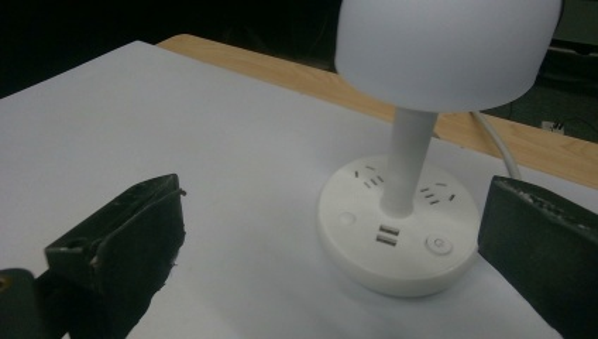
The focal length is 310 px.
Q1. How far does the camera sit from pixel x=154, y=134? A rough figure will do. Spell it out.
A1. thirty-seven centimetres

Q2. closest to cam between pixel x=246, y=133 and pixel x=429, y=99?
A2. pixel x=429, y=99

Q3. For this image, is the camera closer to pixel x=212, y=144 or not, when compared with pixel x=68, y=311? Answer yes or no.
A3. no

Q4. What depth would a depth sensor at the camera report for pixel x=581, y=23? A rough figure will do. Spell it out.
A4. one hundred twenty-one centimetres

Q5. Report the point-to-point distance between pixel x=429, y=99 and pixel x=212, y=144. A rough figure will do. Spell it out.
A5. twenty-seven centimetres

